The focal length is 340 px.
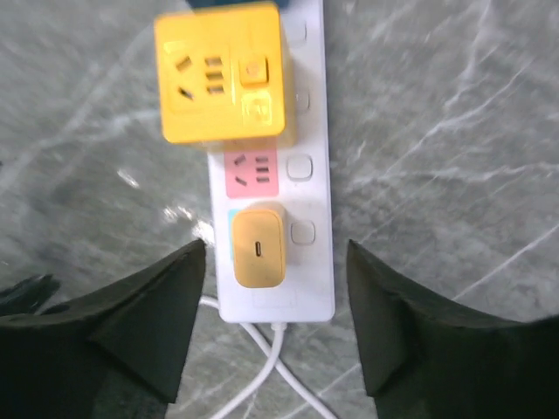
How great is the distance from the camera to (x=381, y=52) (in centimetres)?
23.6

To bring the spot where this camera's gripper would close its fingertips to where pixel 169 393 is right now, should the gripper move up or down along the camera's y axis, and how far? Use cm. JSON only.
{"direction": "down", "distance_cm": 4.1}

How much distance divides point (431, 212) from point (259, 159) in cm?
12.8

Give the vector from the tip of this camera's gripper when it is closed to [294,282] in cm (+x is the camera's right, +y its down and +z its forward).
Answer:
(1.1, 3.0, 7.4)

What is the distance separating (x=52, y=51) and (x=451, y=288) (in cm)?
34.3

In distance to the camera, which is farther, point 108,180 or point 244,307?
point 108,180

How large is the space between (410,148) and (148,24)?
20.8 cm

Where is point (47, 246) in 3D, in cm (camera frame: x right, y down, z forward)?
(-19.0, 3.1, 27.1)

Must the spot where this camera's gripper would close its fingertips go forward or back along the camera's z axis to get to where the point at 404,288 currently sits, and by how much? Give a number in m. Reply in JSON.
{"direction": "back", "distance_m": 0.056}

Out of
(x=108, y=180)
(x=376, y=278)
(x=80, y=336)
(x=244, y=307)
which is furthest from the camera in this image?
(x=108, y=180)

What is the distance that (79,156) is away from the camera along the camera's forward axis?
0.26m

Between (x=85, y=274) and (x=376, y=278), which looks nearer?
(x=376, y=278)

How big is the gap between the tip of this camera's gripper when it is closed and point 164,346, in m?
0.06

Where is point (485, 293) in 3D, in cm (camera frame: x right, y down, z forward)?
(14.4, 6.2, 24.6)

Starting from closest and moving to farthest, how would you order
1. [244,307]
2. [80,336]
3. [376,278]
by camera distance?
1. [80,336]
2. [376,278]
3. [244,307]

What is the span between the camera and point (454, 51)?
0.23m

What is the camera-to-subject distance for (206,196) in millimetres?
256

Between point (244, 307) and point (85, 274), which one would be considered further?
point (85, 274)

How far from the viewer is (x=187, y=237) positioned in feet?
0.85

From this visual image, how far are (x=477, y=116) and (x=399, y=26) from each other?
0.08 meters

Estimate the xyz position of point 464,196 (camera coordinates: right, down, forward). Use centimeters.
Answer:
(12.6, -0.8, 24.1)

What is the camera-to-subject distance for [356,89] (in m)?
0.24

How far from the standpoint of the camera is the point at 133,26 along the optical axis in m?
0.25

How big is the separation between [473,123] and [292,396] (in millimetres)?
243

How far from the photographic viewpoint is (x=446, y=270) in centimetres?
24.7

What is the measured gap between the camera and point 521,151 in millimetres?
235

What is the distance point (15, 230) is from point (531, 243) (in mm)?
391
